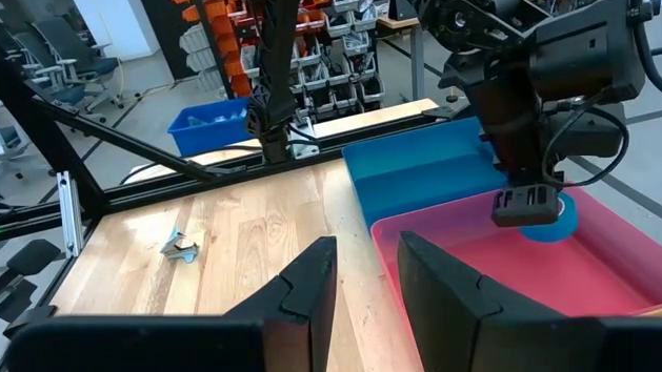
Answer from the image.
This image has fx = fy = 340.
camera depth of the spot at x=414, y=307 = 9 centimetres.
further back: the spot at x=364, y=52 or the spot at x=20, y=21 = The spot at x=20, y=21.
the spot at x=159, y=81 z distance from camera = 458 centimetres.
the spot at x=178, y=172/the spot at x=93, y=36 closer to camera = The spot at x=178, y=172.
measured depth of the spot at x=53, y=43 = 359 centimetres.
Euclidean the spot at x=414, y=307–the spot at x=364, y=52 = 228 centimetres.
